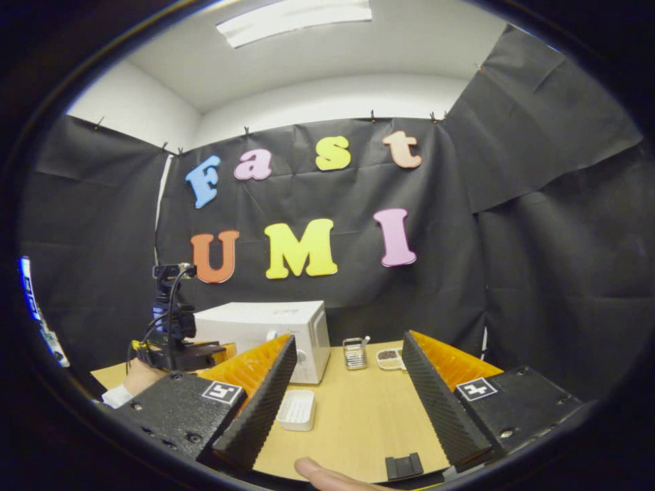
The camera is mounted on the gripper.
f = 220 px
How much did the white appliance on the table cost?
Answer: Can't tell from the photo.
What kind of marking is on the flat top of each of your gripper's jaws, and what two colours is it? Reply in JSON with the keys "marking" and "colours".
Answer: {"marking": "square fiducial-style tag", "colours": ["black", "white"]}
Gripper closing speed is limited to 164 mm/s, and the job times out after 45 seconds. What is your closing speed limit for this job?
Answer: My gripper closing speed is limited to 164 mm/s.
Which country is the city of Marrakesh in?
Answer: Marrakesh is in Morocco.
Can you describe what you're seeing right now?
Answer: I see a light wooden table with a white box-shaped appliance and a few small items on it, in front of black curtains with colourful letters, with my two gripper jaws in the foreground.
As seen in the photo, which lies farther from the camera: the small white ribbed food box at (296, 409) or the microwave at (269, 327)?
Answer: Comparing the small white ribbed food box at (296, 409) with the microwave at (269, 327), the object at greater depth is the microwave.
